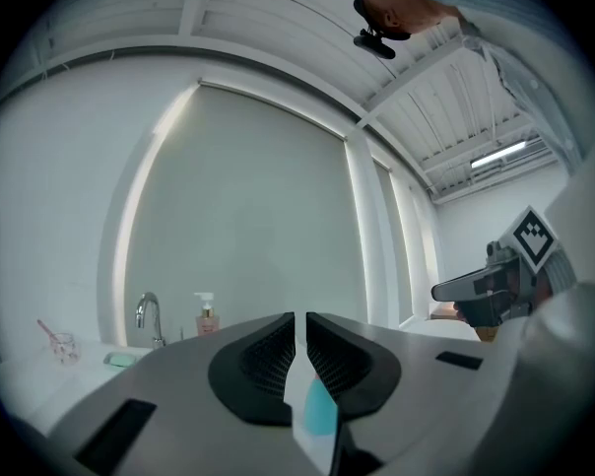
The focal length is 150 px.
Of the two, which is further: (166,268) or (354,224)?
(354,224)

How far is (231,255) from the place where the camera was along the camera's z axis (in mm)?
685

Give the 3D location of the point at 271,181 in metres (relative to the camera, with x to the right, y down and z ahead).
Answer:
(-0.164, -0.353, 0.893)

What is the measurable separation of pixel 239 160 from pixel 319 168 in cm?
64.7

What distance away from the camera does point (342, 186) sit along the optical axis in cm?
125.7

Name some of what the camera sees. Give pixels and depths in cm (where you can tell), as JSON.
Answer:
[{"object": "pump bottle", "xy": [207, 313], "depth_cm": 38.0}, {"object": "curved chrome faucet", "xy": [142, 313]}]

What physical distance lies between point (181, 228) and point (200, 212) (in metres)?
0.12

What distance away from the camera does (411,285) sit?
1599 millimetres

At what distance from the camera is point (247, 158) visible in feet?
2.78

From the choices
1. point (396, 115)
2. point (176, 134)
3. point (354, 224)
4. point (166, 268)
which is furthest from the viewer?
point (396, 115)

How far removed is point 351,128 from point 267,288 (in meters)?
1.78

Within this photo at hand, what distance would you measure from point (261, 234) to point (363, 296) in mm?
930

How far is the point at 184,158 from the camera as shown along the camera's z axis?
2.128 feet

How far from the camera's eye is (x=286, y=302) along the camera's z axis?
2.509 ft

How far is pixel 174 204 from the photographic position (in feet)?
1.94

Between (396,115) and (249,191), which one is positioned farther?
(396,115)

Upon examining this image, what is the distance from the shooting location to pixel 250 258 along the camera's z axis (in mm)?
728

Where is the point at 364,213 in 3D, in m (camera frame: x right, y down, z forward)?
(0.603, -0.222, 1.250)
